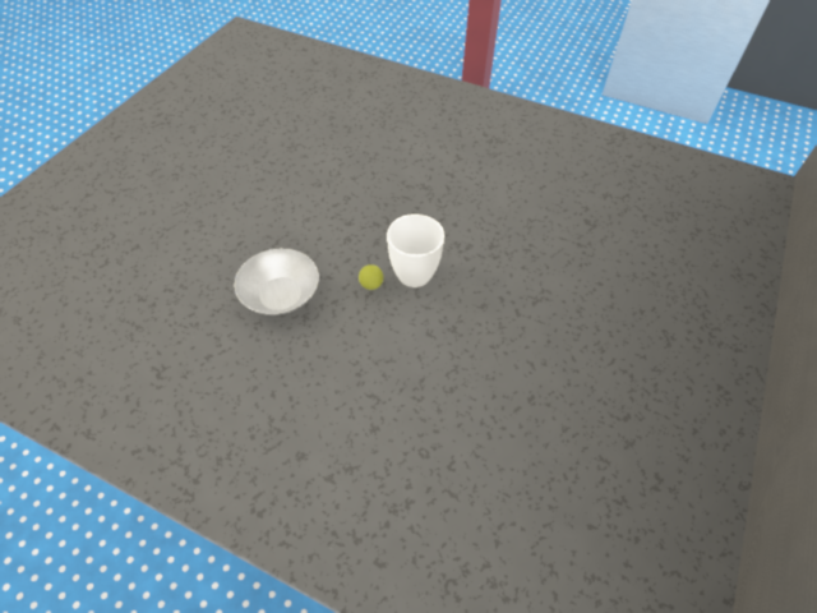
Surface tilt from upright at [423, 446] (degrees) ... 90
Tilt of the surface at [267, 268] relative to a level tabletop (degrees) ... 43
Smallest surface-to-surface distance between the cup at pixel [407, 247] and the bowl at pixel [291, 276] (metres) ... 0.114
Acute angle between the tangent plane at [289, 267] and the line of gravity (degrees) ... 48
